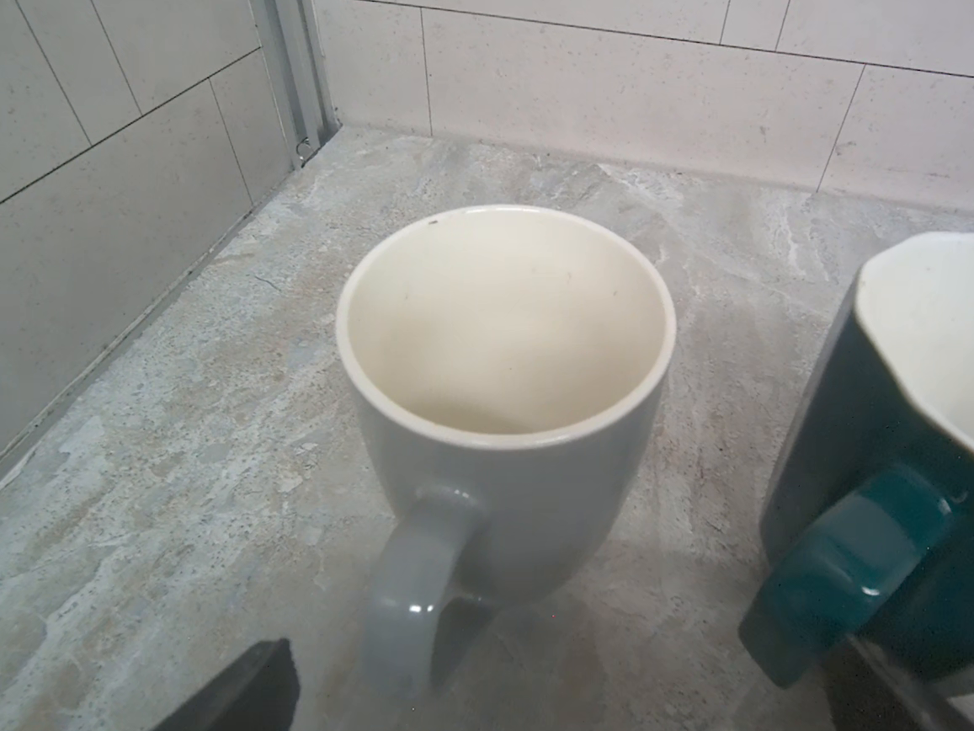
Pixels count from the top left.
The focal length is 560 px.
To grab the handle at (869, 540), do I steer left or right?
right
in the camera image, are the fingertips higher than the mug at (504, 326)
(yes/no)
no
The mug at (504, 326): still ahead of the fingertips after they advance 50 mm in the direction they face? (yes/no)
yes
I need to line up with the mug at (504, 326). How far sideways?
left 1.5 cm
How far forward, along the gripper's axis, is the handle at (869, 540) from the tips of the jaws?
1.4 cm
